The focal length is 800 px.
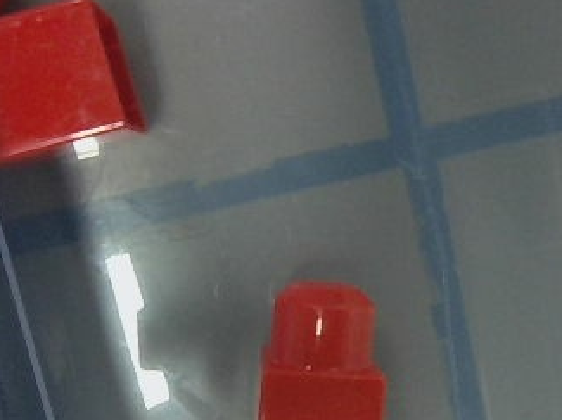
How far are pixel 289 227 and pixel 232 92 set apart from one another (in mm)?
40

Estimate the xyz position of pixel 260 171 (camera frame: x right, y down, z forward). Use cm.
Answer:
(-0.6, -1.0, 22.7)

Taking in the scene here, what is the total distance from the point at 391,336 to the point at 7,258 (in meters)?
0.110

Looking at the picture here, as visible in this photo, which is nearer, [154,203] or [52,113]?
[52,113]

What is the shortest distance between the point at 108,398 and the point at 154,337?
0.022m

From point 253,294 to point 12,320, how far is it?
67 mm

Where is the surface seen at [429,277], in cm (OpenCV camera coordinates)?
(4.3, 2.0, 23.1)

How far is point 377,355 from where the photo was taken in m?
0.231

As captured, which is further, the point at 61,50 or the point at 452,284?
the point at 452,284

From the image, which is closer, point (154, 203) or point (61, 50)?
point (61, 50)

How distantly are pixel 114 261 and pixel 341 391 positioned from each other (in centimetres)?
7.5

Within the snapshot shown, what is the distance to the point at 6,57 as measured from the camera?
187 mm

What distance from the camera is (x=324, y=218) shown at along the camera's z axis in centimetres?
22.8

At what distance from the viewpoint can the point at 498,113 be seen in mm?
230

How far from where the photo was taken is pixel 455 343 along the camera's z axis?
232mm

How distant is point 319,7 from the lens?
225mm

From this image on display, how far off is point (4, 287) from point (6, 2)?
0.076 metres

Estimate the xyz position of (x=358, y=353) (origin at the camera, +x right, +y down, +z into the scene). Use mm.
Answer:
(20, 37, 202)

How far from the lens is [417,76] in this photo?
22.8cm

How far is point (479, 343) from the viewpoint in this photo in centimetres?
23.3

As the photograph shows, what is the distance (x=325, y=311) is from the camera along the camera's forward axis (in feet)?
0.665
